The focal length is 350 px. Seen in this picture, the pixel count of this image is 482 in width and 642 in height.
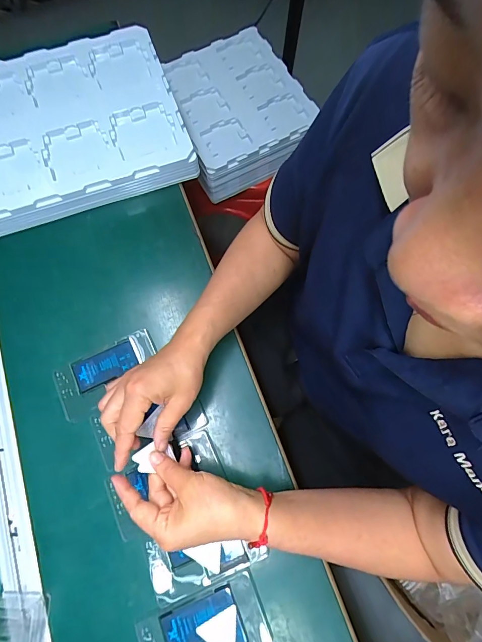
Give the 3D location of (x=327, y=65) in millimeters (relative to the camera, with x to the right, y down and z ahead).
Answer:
(275, -808, 1120)

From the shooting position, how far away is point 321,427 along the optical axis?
58.8 cm

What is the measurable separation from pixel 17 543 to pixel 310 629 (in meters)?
0.339

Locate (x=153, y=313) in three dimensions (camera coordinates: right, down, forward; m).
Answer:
(-0.119, -0.011, 0.481)

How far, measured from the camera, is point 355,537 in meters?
0.347

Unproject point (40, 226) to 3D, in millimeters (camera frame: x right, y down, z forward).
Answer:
(-294, -139, 519)

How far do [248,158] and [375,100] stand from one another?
1.803ft

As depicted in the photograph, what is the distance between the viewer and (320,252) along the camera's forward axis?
320 mm

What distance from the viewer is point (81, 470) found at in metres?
0.422

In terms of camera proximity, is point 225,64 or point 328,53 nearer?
point 225,64

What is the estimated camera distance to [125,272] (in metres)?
0.513

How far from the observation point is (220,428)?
43.5 cm

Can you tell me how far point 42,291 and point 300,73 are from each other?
1014mm

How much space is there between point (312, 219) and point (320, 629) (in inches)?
16.74

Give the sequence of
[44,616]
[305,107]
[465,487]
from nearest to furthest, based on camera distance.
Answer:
[465,487]
[44,616]
[305,107]

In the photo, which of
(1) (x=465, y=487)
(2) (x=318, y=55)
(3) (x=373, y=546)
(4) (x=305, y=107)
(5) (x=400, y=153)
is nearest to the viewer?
(5) (x=400, y=153)

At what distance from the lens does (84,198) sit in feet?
1.652

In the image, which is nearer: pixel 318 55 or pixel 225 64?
pixel 225 64

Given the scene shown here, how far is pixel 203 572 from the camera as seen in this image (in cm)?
38.0

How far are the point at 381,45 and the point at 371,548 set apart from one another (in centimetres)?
42.3

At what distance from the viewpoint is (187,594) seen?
0.379 meters

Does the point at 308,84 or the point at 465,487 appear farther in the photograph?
the point at 308,84

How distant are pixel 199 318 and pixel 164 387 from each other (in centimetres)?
8.6
